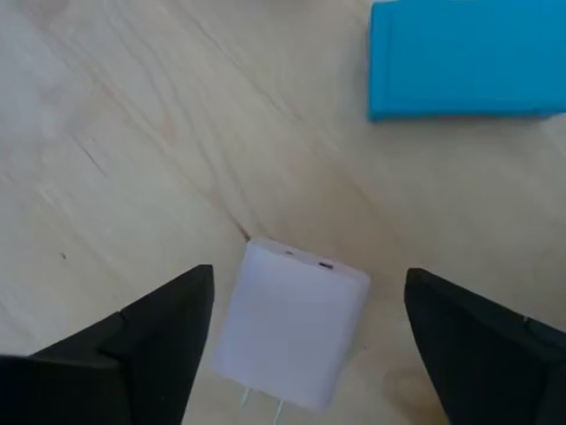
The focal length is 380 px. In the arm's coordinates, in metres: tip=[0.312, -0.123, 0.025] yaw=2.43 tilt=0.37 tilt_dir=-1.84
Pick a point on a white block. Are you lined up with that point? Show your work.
White block: pixel (298, 295)
Going straight down, the gripper lands at: (309, 278)
Offset right in the picture: about -0.003 m
Offset up in the picture: about -0.005 m
Picture right, in the arm's axes = (cos(yaw), sin(yaw)) = (cos(2.43), sin(2.43)) = (-0.757, 0.653)
Picture up, in the arm's axes = (-sin(yaw), cos(yaw)) = (-0.653, -0.757)
Move = offset right * picture right + offset up * picture up = -0.003 * (-0.757, 0.653) + (-0.005) * (-0.653, -0.757) = (0.006, 0.002) m
Goal = tip + move = (0.312, -0.123) + (0.006, 0.002) = (0.318, -0.121) m
Length of the move = sqrt(0.006^2 + 0.002^2) = 0.006 m
Lined up (within 0.02 m)? 0.006 < 0.02, so yes
